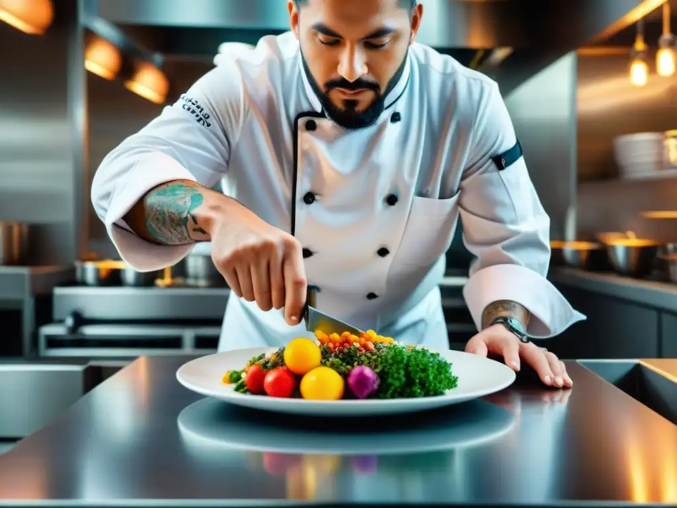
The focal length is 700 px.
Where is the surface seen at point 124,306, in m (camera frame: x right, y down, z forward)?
(-0.91, 0.22, 2.95)

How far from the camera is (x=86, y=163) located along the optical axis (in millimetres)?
3484

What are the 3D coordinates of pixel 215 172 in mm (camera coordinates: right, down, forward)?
(-277, -182, 1567)

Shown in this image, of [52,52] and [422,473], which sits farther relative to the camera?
[52,52]

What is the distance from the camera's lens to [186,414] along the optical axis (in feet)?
2.90

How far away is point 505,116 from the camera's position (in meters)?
1.62

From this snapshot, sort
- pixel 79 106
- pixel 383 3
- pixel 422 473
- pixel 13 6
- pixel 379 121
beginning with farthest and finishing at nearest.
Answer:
1. pixel 79 106
2. pixel 13 6
3. pixel 379 121
4. pixel 383 3
5. pixel 422 473

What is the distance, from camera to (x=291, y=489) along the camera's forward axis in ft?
2.03

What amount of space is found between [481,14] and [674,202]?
4.21ft

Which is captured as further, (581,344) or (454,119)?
(581,344)

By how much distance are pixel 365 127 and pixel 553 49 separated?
206 cm

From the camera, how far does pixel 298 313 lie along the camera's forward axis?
94 centimetres

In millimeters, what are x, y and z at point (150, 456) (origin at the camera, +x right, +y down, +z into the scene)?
(-193, 207, 715)

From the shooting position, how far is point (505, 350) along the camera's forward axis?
3.92 feet

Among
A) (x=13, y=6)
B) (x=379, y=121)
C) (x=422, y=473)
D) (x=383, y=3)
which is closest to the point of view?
(x=422, y=473)

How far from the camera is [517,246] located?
62.8 inches

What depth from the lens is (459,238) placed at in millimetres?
3672

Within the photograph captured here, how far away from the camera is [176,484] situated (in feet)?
2.08

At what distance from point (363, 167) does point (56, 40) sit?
7.90ft

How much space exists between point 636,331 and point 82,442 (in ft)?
7.57

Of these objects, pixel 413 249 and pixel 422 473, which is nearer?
pixel 422 473

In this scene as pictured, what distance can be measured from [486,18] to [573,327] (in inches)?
56.1

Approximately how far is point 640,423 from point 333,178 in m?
0.91
